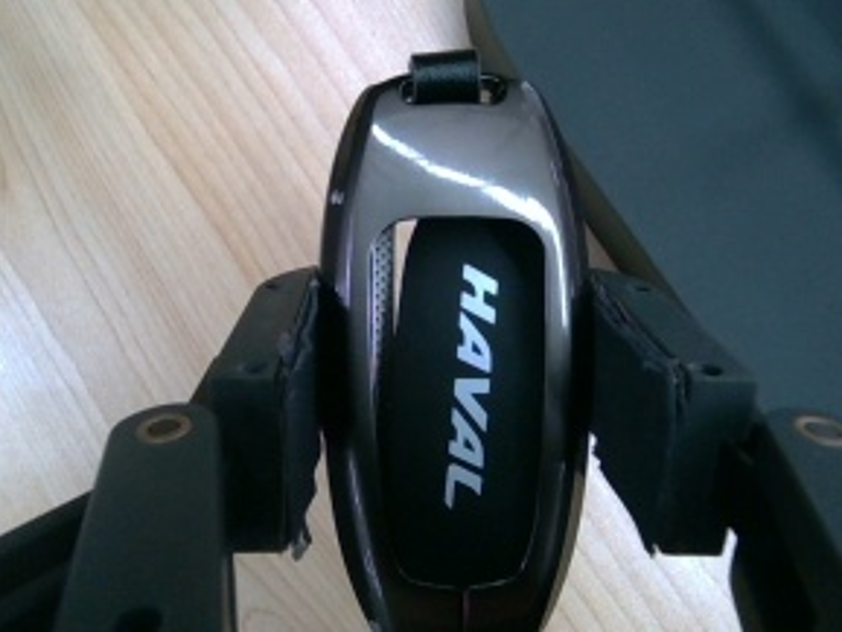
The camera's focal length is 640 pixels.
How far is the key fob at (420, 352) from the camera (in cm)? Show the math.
Real size ~ 3.5 cm
Endpoints: (327, 352), (575, 352)
Size in pixels = 575 - 327 = 248 px
Distance from the camera = focal length * real size / size in pixels = 640 * 3.5 / 248 = 9.0 cm
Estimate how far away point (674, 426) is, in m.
0.07
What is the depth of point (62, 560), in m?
0.06
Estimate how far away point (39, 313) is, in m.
0.22
